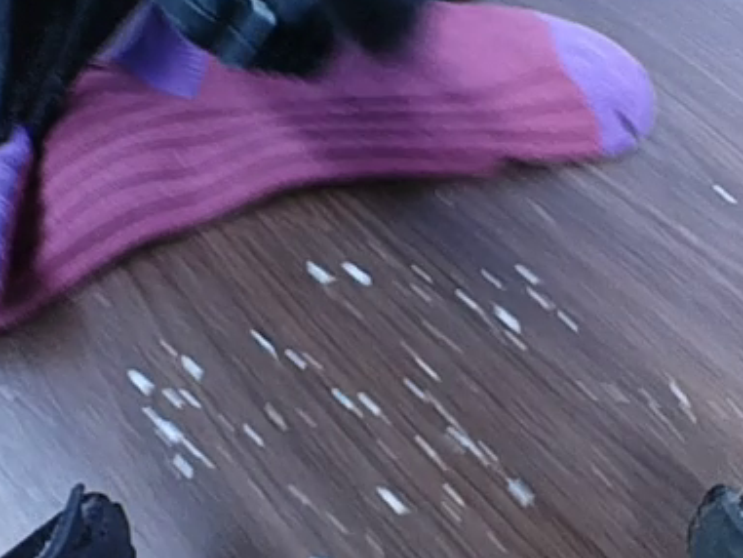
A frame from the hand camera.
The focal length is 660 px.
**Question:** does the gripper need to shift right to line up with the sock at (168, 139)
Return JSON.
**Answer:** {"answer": false}

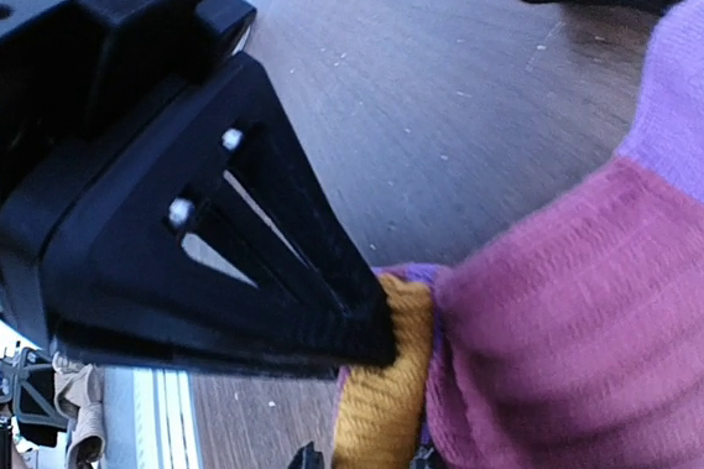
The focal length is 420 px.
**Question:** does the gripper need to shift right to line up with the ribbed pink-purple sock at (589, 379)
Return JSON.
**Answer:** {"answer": true}

